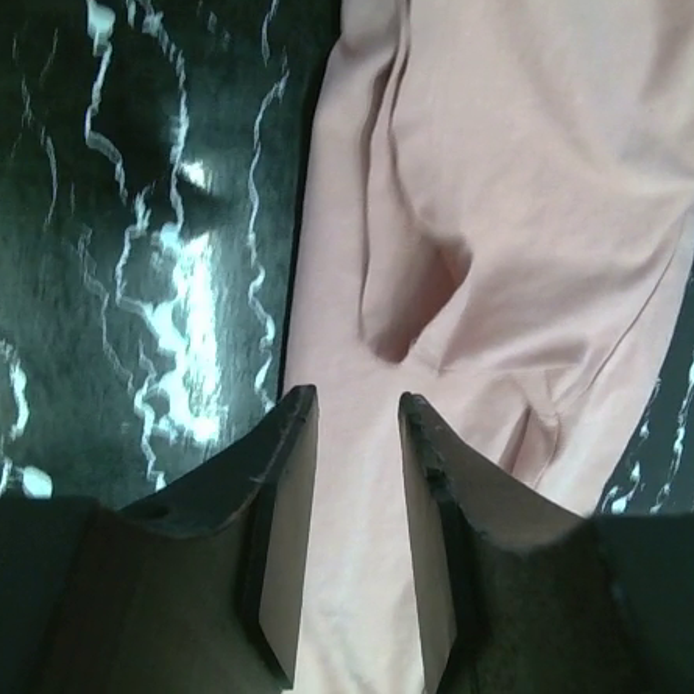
Please estimate how far the pink cloth located at [532, 113] lies ahead of the gripper tips along its pointing axis.
Around 13.5 cm forward.
Do you need to move left to be aligned with the pink cloth located at [532, 113]?
no
